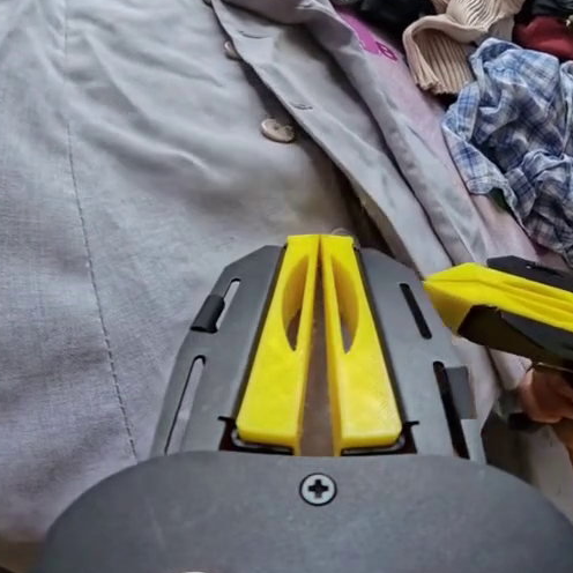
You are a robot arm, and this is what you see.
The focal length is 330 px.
If I'm looking through this camera, how far away is the spot at pixel column 240, row 333?
A. 8.6 cm B. 3.2 cm C. 5.3 cm
A.
Is the spot at pixel column 161, row 97 nearer than 8.7 cm to the camera or not?
A. Yes B. No
B.
Range to the spot at pixel column 232, row 511?
A. 2.5 cm B. 4.9 cm
B.
Which one is more distant from the lens: the spot at pixel column 478, row 91 or the spot at pixel column 166, row 86?
A. the spot at pixel column 166, row 86 B. the spot at pixel column 478, row 91
B.
Camera distance of the spot at pixel column 123, row 192?
A. 51.8 cm B. 16.5 cm C. 35.4 cm D. 24.2 cm
B.
